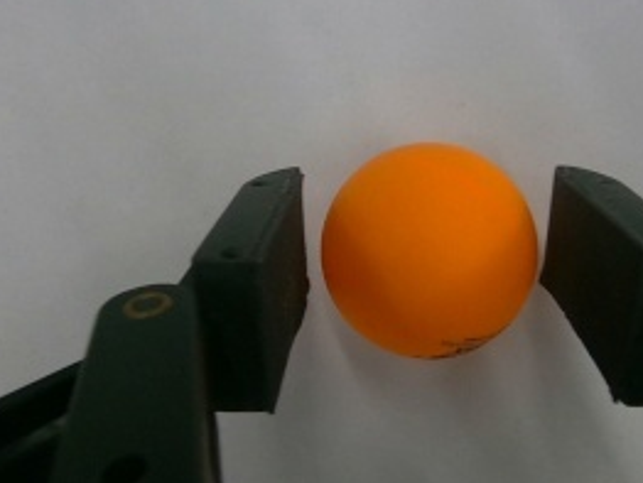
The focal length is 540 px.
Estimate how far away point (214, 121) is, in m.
0.128
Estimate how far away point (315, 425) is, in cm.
11.9
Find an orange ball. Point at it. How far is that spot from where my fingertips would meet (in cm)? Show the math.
Where the fingertips would meet: at (431, 251), depth ≈ 11.2 cm
Orange ball: at (428, 234), depth ≈ 8.8 cm
Forward = object depth − fingertip depth = 8.8 − 11.2 = -2.4 cm
Right of the fingertips ≈ -0.2 cm
Down from the fingertips ≈ -0.4 cm
Distance = √(forward² + right² + down²) = √((-2.4)² + (-0.2)² + (-0.4)²) = 2.4 cm
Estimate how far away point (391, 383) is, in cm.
12.0
